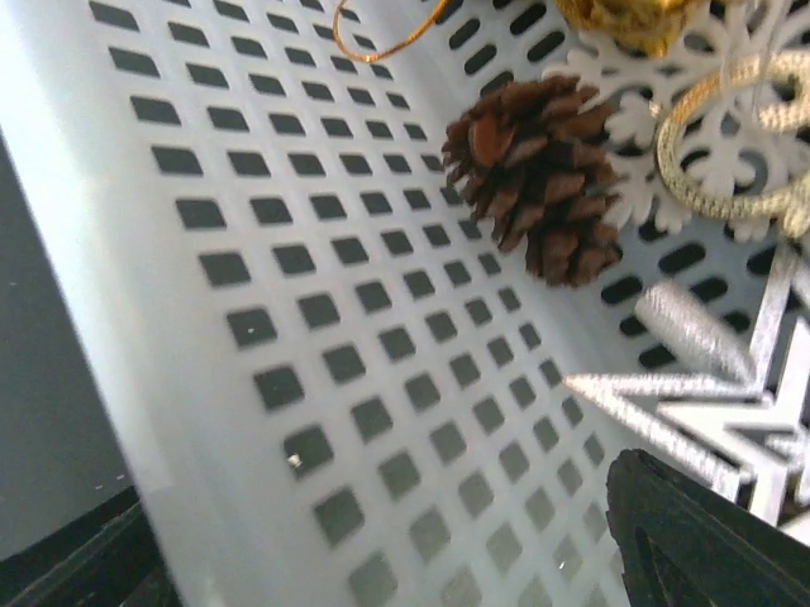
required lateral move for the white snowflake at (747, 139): right
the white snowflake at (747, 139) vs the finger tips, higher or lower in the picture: higher
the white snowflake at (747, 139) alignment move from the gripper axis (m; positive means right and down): [0.08, -0.06]
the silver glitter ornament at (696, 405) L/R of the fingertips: right
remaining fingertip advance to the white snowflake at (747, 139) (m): 0.05
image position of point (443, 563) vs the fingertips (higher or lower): lower
